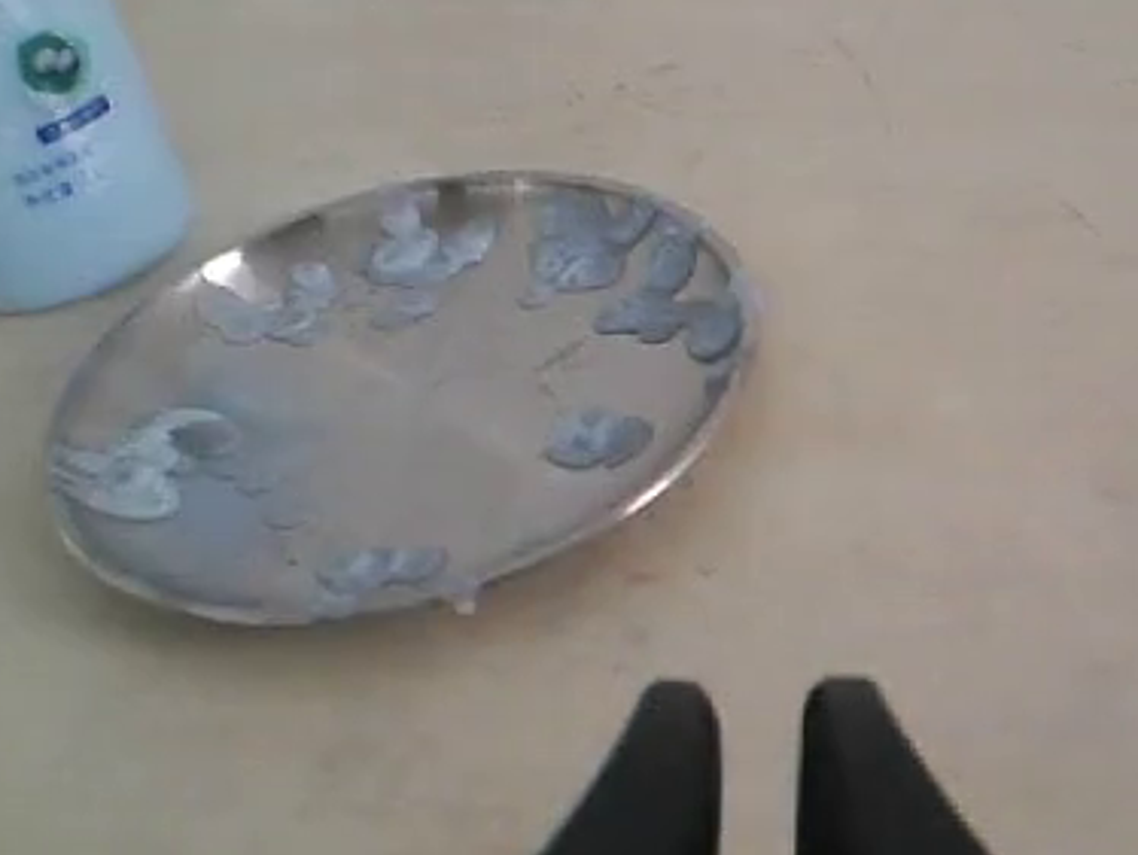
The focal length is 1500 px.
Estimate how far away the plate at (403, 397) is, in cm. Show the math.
Physical size ≈ 20.0 cm
Opposite edges: (51, 422), (743, 373)
Apparent size = √((743 − 51)² + (422 − 373)²) = 694 px
Depth = focal length × physical size / apparent size = 1500 × 20.0 / 694 = 43.2 cm
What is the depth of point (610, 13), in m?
0.66
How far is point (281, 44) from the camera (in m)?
0.68
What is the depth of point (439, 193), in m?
0.52
